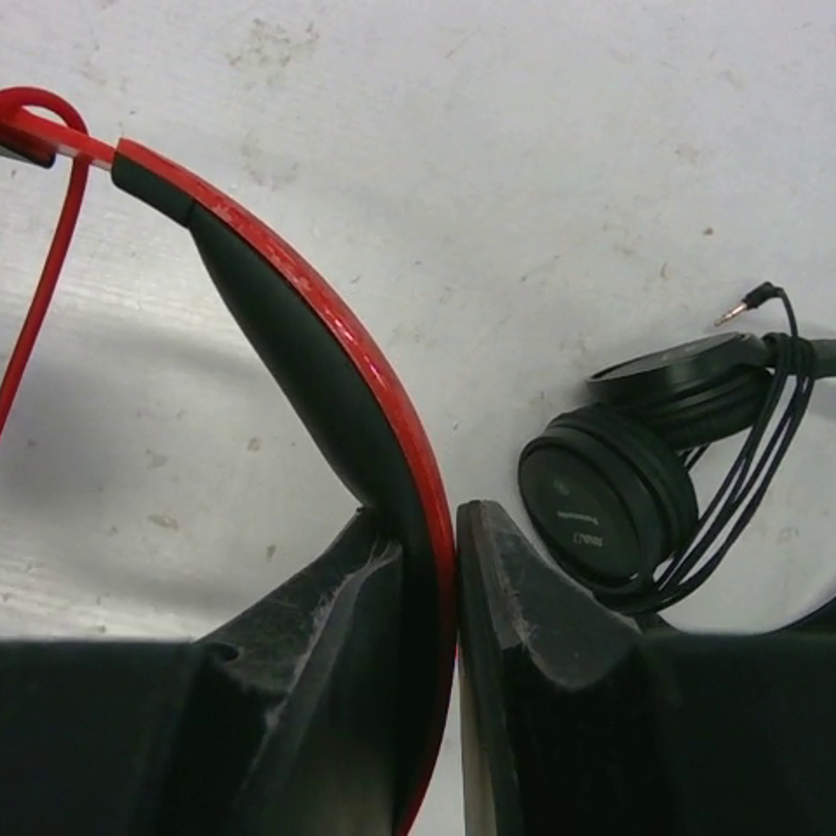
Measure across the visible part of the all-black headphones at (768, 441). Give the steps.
Real size ≈ 10.9 cm
Edges: (686, 594), (824, 341)
Size in the image = sqrt((824 - 686)^2 + (594 - 341)^2) = 288 px
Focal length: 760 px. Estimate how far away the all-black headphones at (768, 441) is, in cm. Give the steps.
Depth = focal length * real size / size in the image = 760 * 10.9 / 288 = 28.8 cm
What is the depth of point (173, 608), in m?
0.29
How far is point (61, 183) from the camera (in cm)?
28.5
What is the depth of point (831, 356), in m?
0.28
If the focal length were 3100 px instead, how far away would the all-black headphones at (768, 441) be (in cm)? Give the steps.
Depth = focal length * real size / size in the image = 3100 * 10.9 / 288 = 117.3 cm
